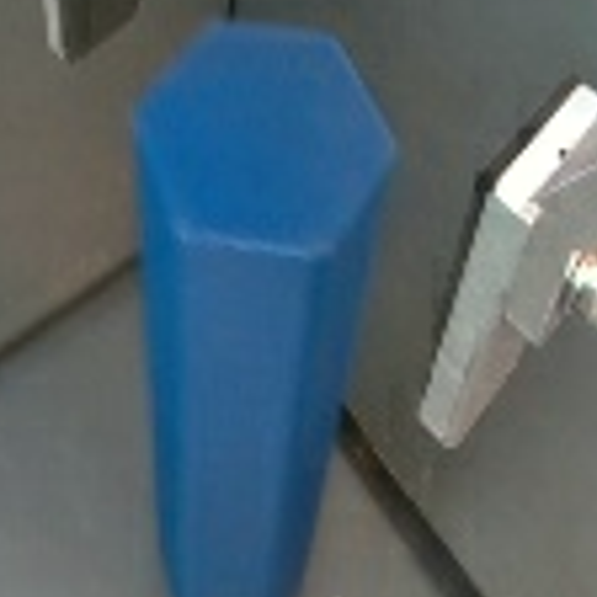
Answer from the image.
Between pixel (x=450, y=466) and pixel (x=338, y=199), which is further from where the shot was taken?
pixel (x=450, y=466)

Between pixel (x=183, y=594) and pixel (x=397, y=450), which is further from where the shot was taken?
pixel (x=397, y=450)

Between pixel (x=210, y=397) and pixel (x=365, y=498), which is further from where the shot was taken?
pixel (x=365, y=498)

